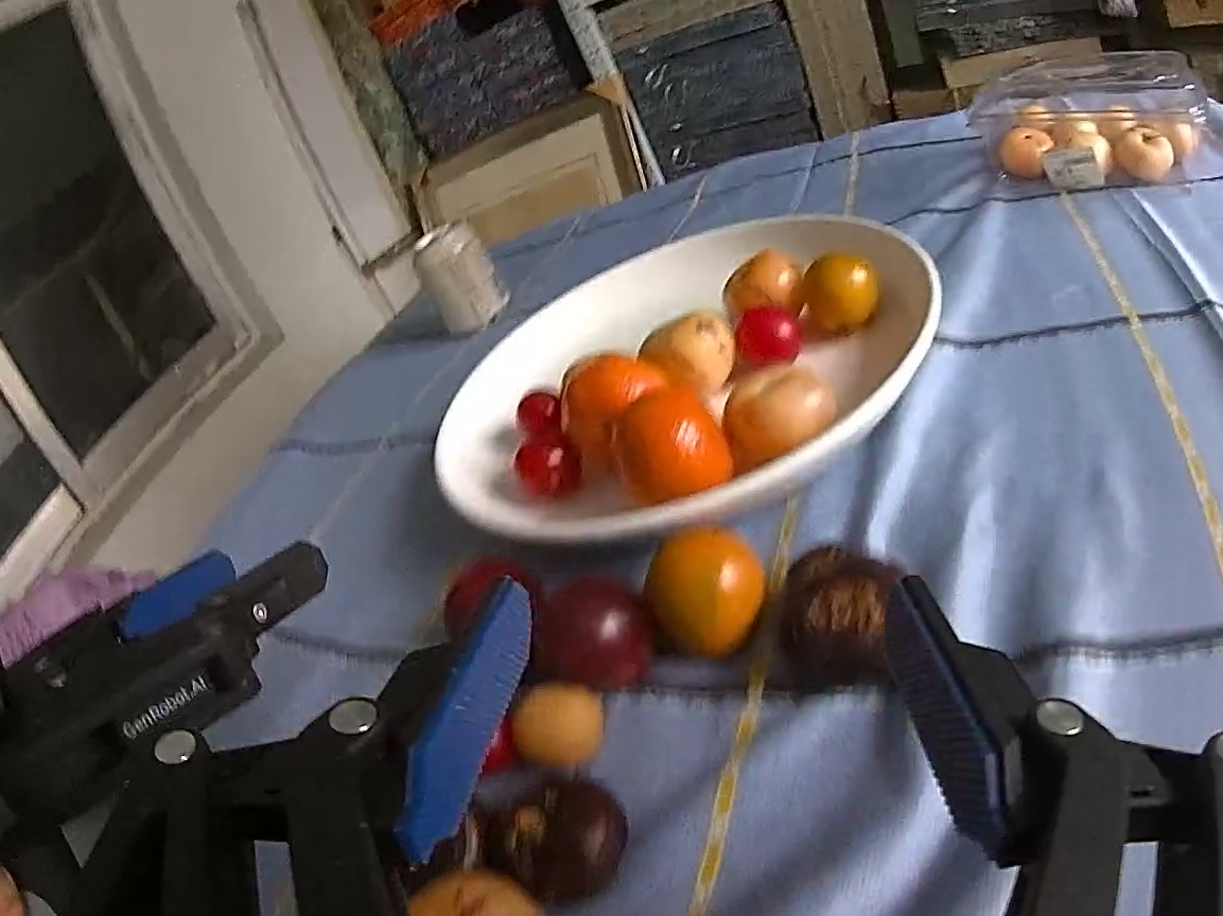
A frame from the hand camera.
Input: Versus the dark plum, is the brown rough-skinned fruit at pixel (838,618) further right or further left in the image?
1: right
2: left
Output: 1
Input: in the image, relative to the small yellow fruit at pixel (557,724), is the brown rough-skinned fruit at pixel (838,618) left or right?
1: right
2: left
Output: 1
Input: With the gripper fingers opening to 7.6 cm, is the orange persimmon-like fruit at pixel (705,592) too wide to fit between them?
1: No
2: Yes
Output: 1
